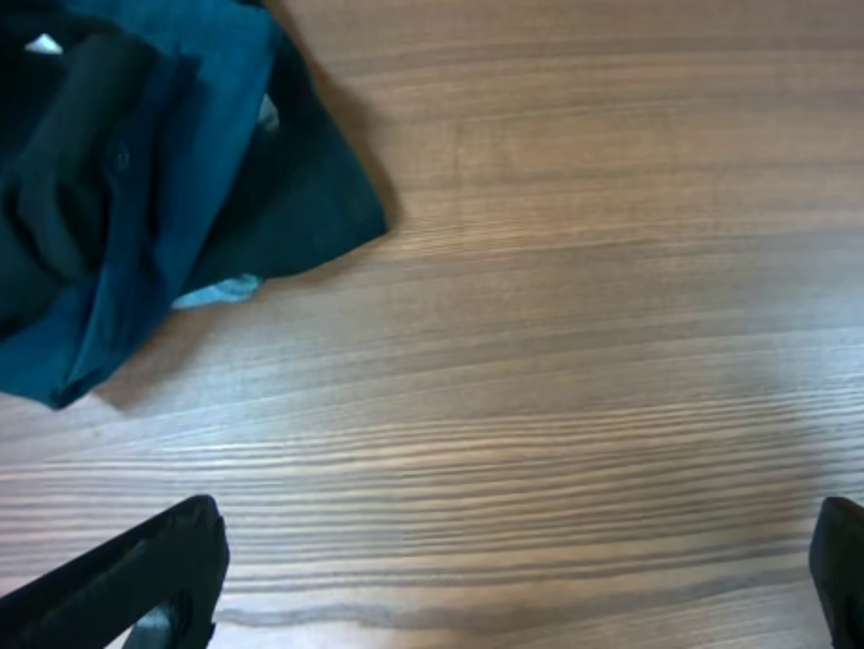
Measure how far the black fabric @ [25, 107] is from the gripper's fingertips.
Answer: 0.324m in a straight line.
